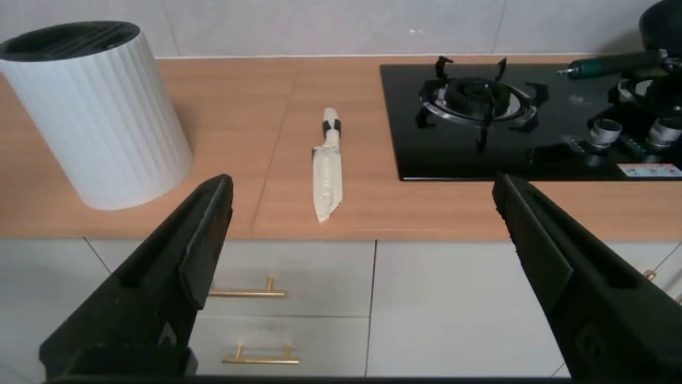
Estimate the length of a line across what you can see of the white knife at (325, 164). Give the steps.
True size ≈ 4.0 cm
Edges: (313, 165), (340, 164)
Size in pixels = sqrt((340 - 313)^2 + (165 - 164)^2) = 27 px
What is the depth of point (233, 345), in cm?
70.9
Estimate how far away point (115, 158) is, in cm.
40.6
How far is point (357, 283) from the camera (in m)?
0.545
